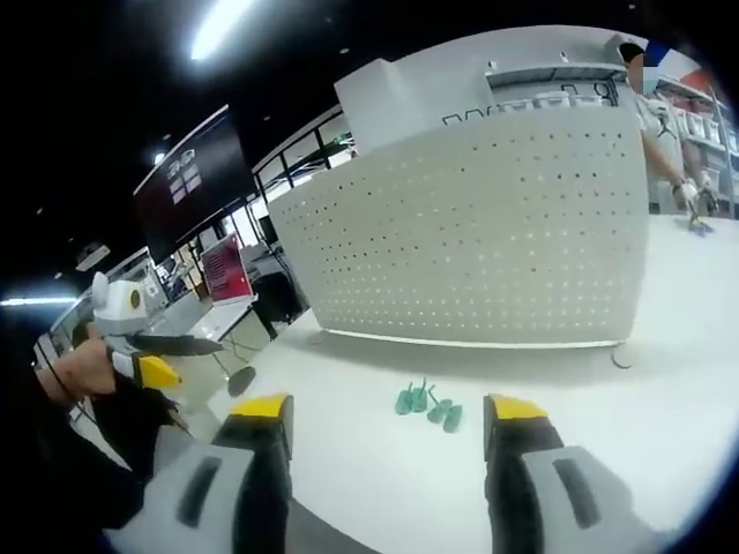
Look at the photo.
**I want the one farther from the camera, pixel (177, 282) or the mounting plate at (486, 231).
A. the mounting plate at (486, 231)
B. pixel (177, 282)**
B

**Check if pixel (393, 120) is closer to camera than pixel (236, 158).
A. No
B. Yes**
A

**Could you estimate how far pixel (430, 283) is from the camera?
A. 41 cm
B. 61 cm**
A

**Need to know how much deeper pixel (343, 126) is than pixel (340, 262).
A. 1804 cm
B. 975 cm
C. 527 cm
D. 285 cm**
D

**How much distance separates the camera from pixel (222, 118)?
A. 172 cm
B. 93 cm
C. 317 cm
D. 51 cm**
D

